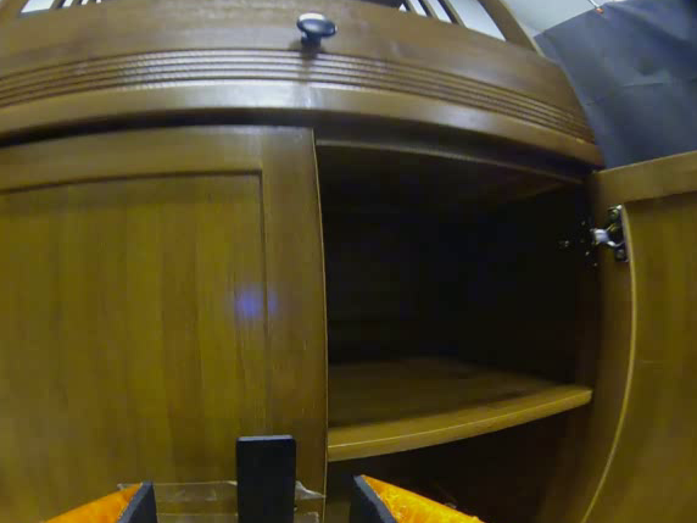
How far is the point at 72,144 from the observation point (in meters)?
0.166

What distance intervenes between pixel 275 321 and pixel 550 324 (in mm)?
287

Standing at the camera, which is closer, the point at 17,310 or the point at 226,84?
the point at 17,310

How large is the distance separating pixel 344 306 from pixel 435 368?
177 millimetres

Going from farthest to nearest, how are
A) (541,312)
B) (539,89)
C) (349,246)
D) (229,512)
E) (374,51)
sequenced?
1. (349,246)
2. (541,312)
3. (539,89)
4. (374,51)
5. (229,512)

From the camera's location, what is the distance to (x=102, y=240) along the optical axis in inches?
6.64

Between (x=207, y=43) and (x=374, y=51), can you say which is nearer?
(x=207, y=43)

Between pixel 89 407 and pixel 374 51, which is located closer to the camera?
pixel 89 407

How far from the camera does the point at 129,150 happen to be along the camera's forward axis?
17.7 cm

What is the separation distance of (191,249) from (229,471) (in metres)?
0.139

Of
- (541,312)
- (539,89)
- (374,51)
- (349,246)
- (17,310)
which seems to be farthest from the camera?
(349,246)

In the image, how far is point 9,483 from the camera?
0.127 m

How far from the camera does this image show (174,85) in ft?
0.614

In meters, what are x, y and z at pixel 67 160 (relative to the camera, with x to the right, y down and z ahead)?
(-0.144, -0.070, 0.164)

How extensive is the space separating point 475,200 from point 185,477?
370 millimetres

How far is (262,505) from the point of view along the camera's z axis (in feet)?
0.544

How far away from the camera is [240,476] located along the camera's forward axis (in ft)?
0.540

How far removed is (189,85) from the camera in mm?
190

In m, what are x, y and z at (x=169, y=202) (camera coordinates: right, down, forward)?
(-0.089, -0.037, 0.183)

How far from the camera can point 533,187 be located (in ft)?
1.070

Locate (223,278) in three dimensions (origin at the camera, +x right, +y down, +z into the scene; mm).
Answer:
(-62, 9, 189)

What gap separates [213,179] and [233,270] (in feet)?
0.184

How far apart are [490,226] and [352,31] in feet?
0.973
